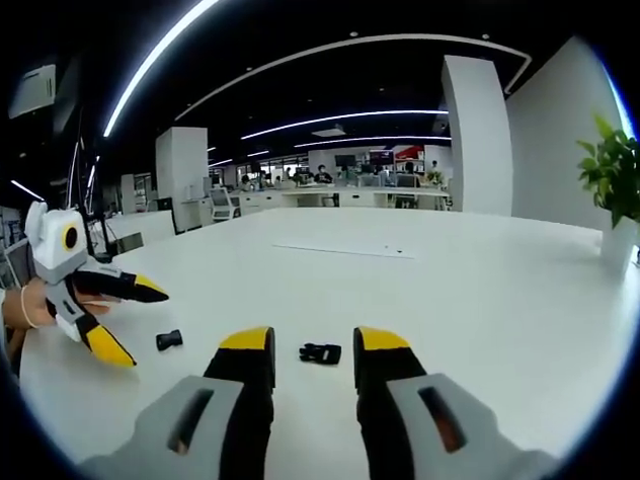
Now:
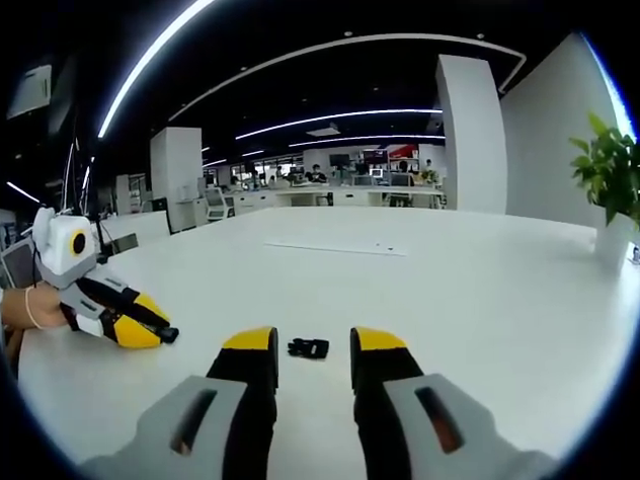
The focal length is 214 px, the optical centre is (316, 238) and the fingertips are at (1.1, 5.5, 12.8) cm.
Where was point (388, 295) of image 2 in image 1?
[396, 298]
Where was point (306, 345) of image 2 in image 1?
[317, 350]
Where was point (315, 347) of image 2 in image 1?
[327, 353]
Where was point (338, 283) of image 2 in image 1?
[346, 285]
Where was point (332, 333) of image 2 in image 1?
[339, 336]
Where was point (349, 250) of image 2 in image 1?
[357, 252]
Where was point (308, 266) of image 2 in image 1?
[315, 269]
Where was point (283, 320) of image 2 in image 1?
[285, 323]
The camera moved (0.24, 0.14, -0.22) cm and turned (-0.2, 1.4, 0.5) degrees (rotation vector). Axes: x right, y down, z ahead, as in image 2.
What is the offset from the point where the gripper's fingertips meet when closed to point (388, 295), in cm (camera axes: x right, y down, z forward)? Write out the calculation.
In image 1: (396, 298)
Lens distortion: small
With the camera's turn undone = (396, 298) rotated by (0.2, -1.4, -0.5) degrees = (391, 296)
Shift in x = 391 - 388 = 3 px, too small to triangulate
Depth ≈ 22.6 cm
Right of the camera ≈ 8.1 cm
Down from the camera ≈ 6.4 cm
Offset = (right, down, depth) - fingertips = (8.1, 6.4, 22.6) - (1.1, 5.5, 12.8) = (7.0, 0.9, 9.8) cm
Would the fingertips close on that exact spot? no
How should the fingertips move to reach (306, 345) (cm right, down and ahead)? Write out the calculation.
In image 1: (317, 350)
Lens distortion: small
With the camera's turn undone = (317, 350) rotated by (0.2, -1.4, -0.5) degrees = (313, 349)
Shift in x = 313 - 306 = 7 px, too small to triangulate
Depth ≈ 15.2 cm
Right of the camera ≈ -0.8 cm
Down from the camera ≈ 8.4 cm
Offset = (right, down, depth) - fingertips = (-0.8, 8.4, 15.2) - (1.1, 5.5, 12.8) = (-1.9, 2.9, 2.4) cm
Would the fingertips close on that exact spot? no
